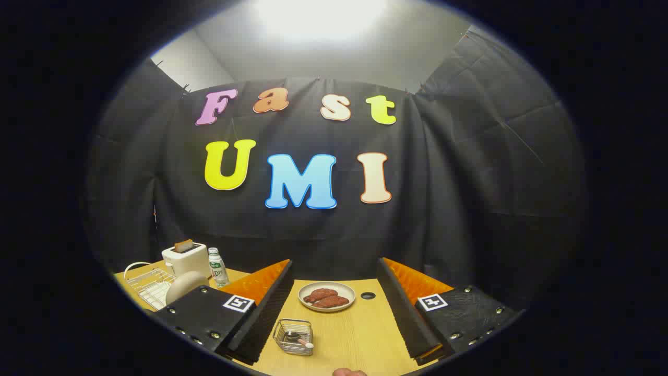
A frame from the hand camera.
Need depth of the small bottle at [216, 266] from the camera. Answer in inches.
16.1

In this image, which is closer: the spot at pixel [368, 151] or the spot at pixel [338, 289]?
spot at pixel [338, 289]

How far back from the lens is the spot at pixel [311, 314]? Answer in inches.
14.9

